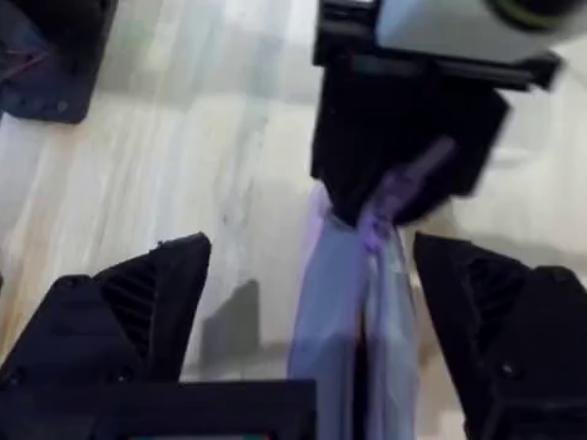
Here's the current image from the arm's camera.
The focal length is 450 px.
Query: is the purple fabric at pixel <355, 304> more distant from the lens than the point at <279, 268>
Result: No.
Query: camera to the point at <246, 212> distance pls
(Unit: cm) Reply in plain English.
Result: The depth of the point at <246, 212> is 34.7 centimeters.
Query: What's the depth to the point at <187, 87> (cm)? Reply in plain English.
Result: Along the camera's viewing axis, the point at <187, 87> is 37.2 centimeters out.
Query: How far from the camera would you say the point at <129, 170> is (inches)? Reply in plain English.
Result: The point at <129, 170> is at a depth of 14.3 inches.
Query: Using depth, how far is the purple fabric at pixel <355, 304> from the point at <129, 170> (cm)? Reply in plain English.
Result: The direct distance between the purple fabric at pixel <355, 304> and the point at <129, 170> works out to 22.3 centimeters.
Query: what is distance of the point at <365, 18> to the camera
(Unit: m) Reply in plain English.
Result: The camera is separated from the point at <365, 18> by 0.174 meters.
